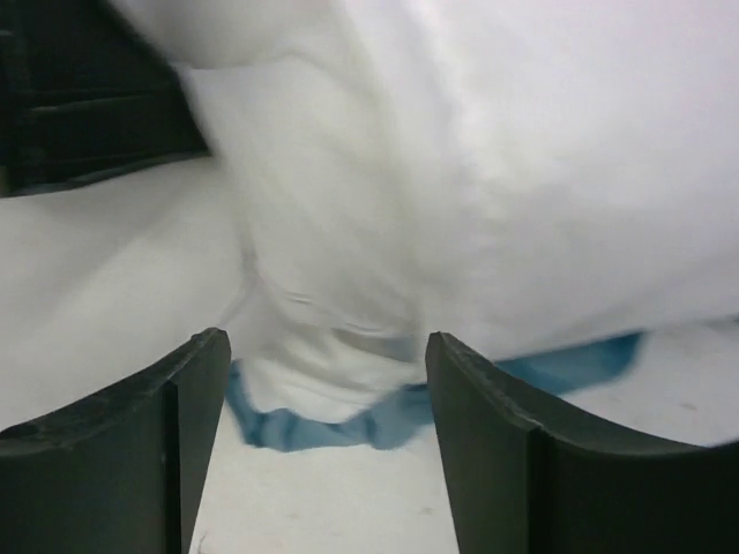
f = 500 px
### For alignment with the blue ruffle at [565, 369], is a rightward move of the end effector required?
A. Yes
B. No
A. Yes

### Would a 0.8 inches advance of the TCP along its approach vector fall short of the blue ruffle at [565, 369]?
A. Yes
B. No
A. Yes

